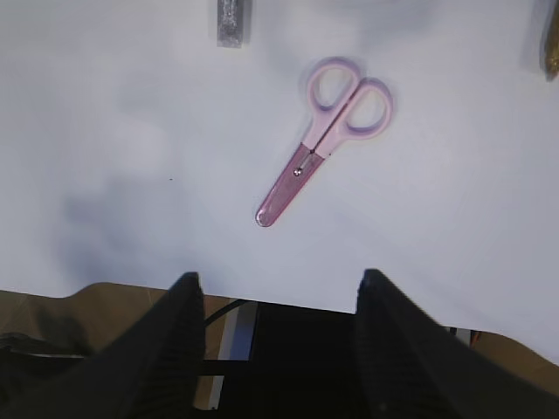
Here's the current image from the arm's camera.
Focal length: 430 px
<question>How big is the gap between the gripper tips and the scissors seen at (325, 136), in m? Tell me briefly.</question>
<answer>About 0.154 metres straight-line.</answer>
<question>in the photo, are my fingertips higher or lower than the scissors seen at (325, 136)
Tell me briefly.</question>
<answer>The fingertips are lower in the photo.</answer>
